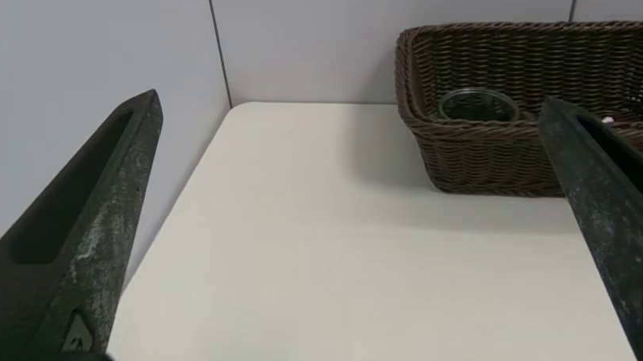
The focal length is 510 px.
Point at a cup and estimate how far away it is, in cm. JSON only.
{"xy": [476, 106], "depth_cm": 52.0}
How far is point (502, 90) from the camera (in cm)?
56.7
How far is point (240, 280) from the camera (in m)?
0.422
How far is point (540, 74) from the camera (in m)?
0.552
